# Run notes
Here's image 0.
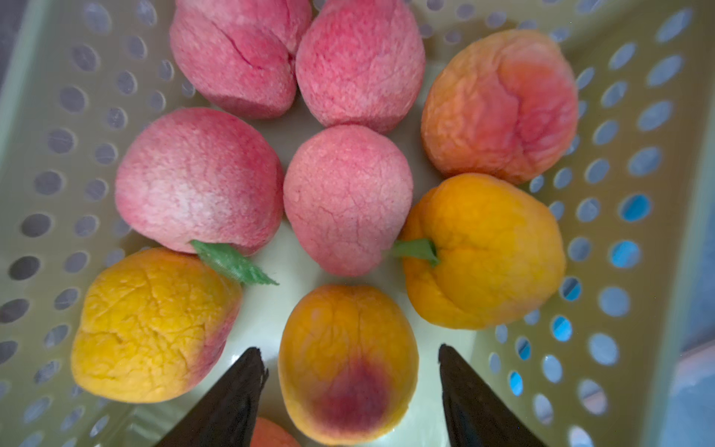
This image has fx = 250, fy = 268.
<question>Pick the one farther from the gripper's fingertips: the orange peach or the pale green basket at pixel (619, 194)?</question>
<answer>The pale green basket.</answer>
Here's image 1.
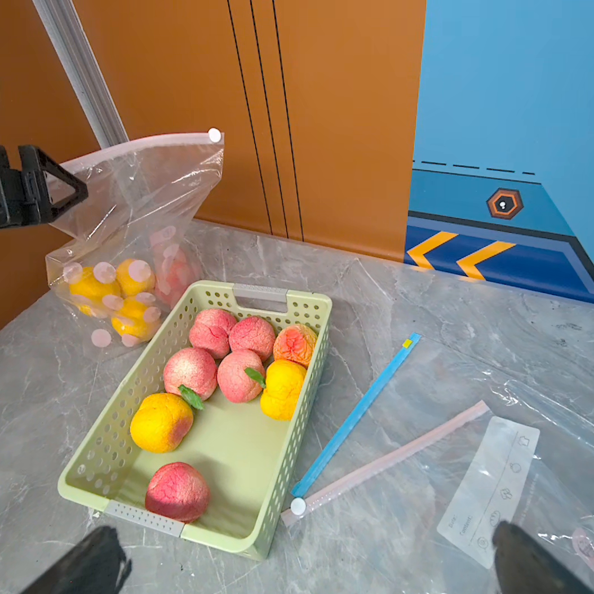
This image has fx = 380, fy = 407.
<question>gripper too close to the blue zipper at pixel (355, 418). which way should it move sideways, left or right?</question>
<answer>Left.</answer>
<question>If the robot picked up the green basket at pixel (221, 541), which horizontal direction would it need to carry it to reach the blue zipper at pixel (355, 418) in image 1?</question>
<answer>Right.</answer>
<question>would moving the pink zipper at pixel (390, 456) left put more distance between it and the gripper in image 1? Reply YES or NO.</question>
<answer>NO.</answer>
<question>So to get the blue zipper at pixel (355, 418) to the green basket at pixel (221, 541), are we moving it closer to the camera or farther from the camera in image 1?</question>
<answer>Closer.</answer>
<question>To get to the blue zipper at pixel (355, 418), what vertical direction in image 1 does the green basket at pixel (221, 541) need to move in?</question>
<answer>Up.</answer>
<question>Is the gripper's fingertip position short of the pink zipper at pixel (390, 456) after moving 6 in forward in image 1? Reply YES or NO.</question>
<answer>YES.</answer>
